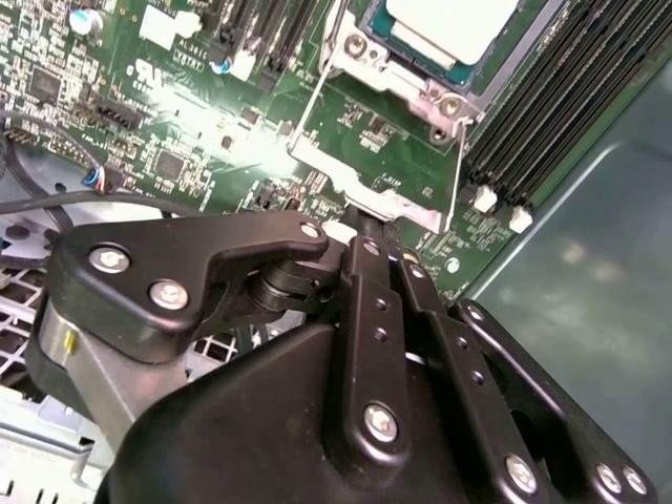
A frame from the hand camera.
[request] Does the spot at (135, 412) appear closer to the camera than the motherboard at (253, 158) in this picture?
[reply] yep
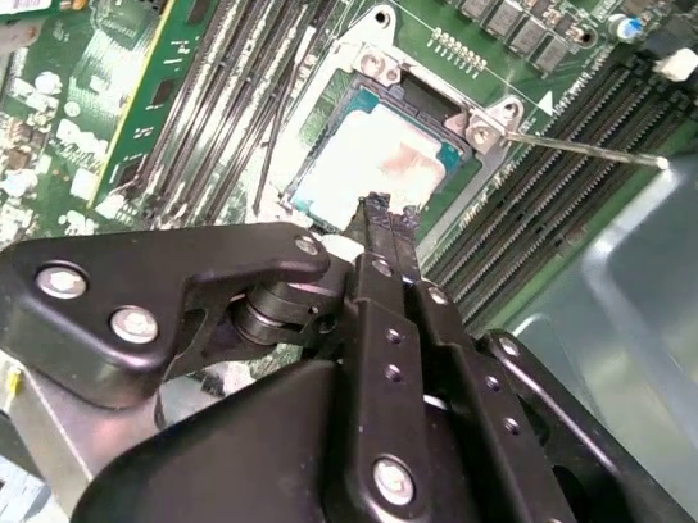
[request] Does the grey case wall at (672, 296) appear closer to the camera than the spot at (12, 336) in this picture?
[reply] nope
